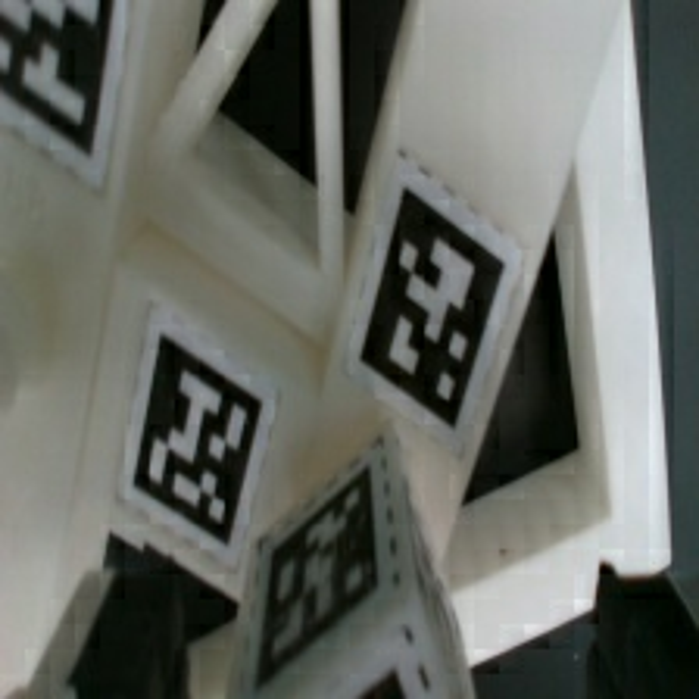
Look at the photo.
Length of the straight line joining the surface at (535, 507) and the surface at (32, 644)? No need to be exact. Write numbers in words.
one hundred sixty-seven millimetres
the surface at (432, 166) further from lens than the surface at (32, 644)
(yes/no)
no
I'm trying to figure out if the surface at (497, 188) or the surface at (647, 516) is closer to the camera. Which?
the surface at (497, 188)
